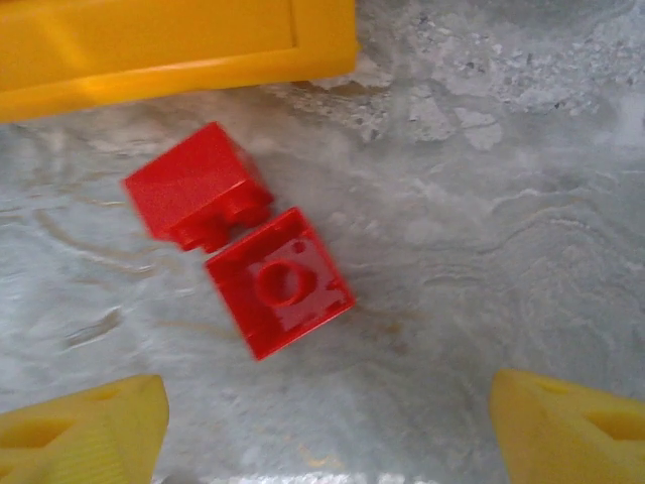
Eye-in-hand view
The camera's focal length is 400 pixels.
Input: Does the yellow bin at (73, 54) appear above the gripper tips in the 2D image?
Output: yes
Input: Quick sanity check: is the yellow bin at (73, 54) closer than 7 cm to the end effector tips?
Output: no
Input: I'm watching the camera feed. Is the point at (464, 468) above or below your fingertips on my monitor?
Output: below
